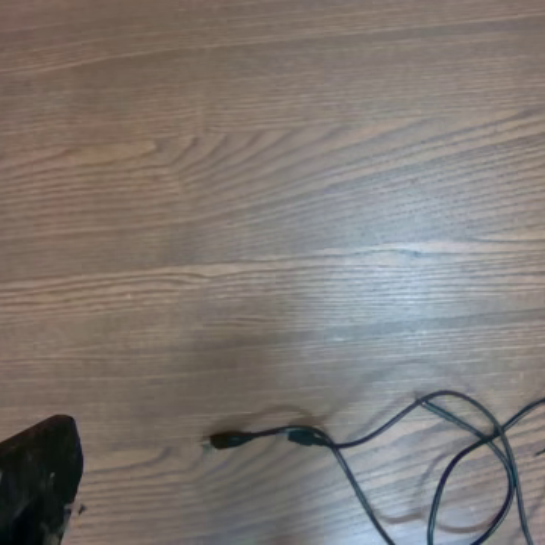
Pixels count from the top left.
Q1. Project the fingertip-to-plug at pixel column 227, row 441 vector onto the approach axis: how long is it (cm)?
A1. 25.7 centimetres.

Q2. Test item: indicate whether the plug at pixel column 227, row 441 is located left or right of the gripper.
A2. Left.

